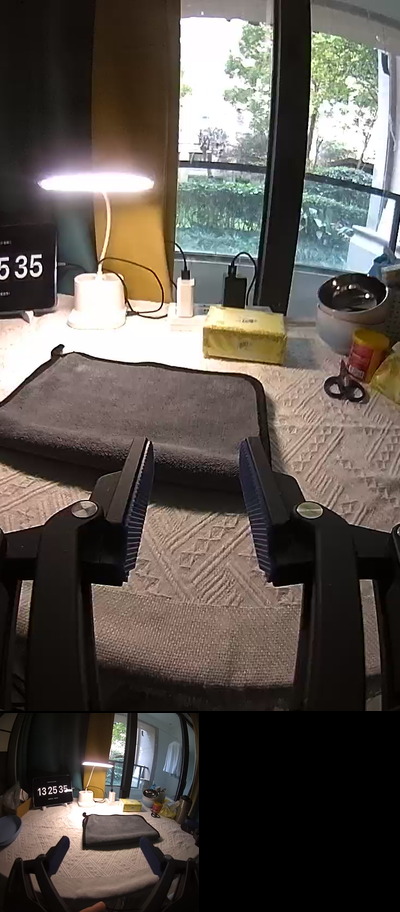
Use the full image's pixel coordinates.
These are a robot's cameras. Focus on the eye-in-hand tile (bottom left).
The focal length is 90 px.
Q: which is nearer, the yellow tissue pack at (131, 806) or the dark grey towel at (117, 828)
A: dark grey towel
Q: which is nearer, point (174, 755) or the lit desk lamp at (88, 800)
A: lit desk lamp at (88, 800)
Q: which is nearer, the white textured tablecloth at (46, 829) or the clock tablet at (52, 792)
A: white textured tablecloth
